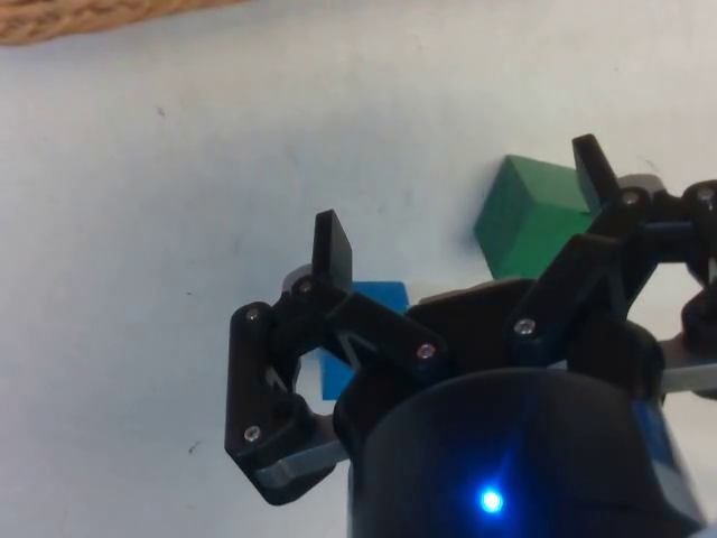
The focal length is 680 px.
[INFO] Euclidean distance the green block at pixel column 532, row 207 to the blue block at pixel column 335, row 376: 14.1 centimetres.
